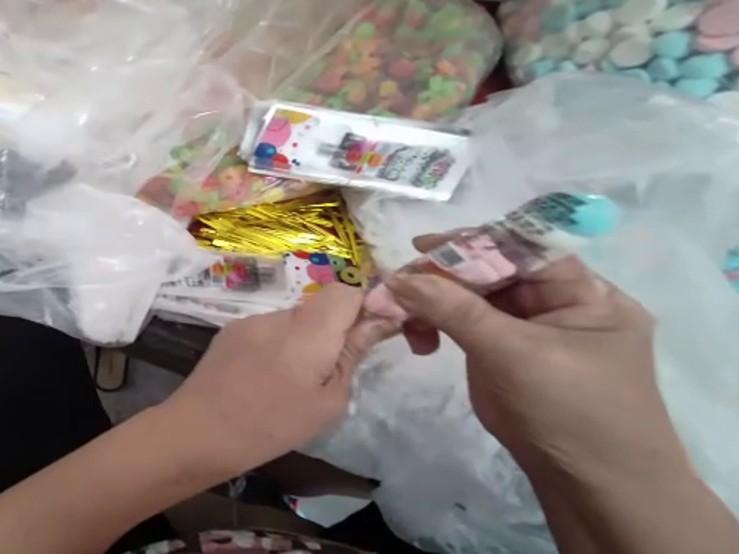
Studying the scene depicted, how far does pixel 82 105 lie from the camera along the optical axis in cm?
25.9

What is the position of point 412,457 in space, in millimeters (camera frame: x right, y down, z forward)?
(20, 147, 339)

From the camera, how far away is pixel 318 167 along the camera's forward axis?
35.5 cm

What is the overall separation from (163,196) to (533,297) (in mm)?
225

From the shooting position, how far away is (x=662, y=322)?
0.339 metres

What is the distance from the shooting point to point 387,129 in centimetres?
36.0

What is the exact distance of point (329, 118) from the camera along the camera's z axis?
340 millimetres

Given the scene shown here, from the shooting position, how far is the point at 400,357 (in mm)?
315

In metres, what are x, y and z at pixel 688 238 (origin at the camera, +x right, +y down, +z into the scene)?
(0.145, -0.028, 0.334)

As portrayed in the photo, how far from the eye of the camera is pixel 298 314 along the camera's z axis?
0.719 feet

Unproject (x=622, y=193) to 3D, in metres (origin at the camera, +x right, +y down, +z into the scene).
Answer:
(0.119, -0.060, 0.328)

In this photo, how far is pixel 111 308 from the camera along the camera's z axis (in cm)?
25.1

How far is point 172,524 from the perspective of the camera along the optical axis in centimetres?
37.5
